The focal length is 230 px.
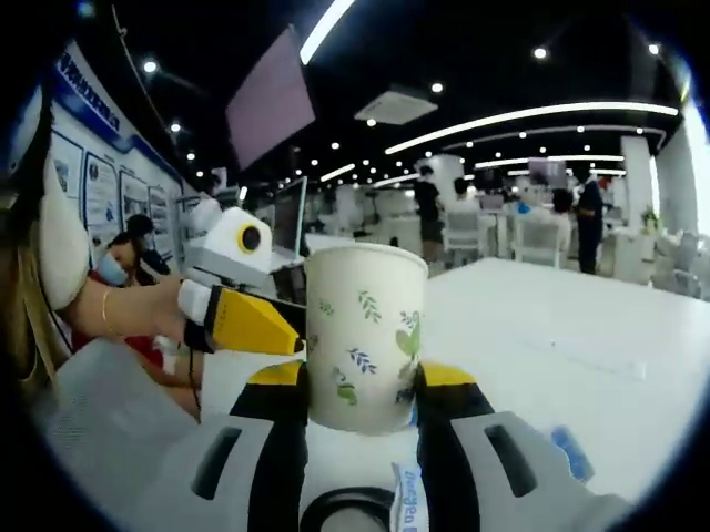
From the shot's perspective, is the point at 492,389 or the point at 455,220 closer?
the point at 492,389

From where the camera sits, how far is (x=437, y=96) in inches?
104.17

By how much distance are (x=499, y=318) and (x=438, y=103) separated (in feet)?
11.811

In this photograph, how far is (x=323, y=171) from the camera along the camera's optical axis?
5171mm

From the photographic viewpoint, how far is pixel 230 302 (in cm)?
10.6

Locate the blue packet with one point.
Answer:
(571, 452)

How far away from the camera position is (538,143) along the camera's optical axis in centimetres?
369.7

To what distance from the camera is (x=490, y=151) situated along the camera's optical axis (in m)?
4.409

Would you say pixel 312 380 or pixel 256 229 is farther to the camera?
pixel 256 229

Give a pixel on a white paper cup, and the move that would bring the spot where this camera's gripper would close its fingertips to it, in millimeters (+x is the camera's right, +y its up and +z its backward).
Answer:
(366,338), offset (-8, 25, 39)

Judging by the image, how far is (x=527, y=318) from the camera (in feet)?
1.441

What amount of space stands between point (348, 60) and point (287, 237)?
2.650 metres

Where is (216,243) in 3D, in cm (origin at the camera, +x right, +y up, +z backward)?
(-11.3, 1.5, -16.2)

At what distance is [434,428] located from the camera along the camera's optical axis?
0.061 meters

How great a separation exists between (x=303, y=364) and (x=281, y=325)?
23mm

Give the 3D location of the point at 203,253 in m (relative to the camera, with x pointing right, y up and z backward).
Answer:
(-0.121, 0.007, -0.154)

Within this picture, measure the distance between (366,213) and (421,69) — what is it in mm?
3421

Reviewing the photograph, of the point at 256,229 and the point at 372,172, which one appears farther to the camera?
the point at 372,172

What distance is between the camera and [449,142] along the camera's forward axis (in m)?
4.633

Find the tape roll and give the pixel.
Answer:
(355, 511)
